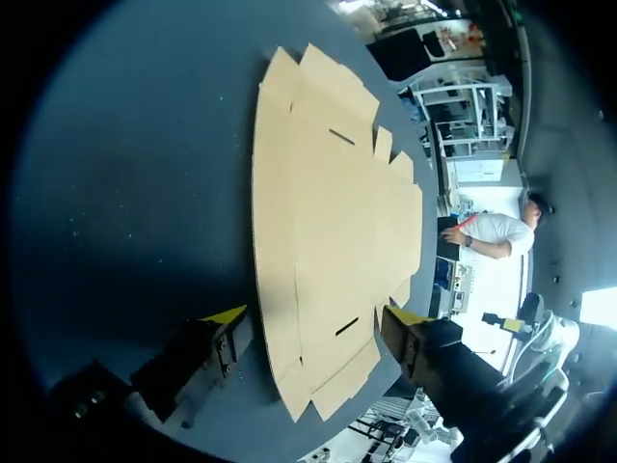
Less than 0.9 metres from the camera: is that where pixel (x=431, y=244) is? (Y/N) Y
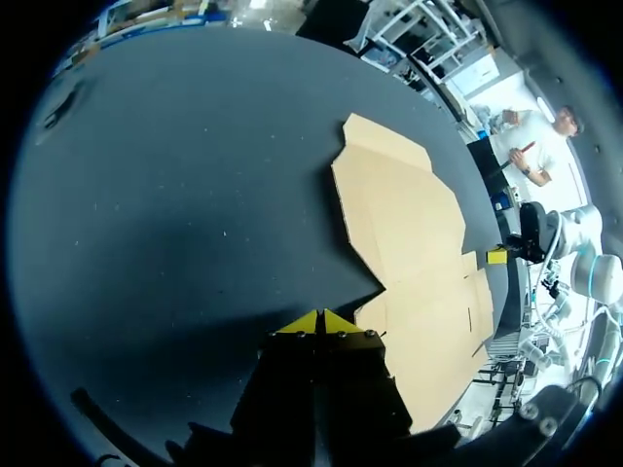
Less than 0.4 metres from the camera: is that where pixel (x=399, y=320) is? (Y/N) Y
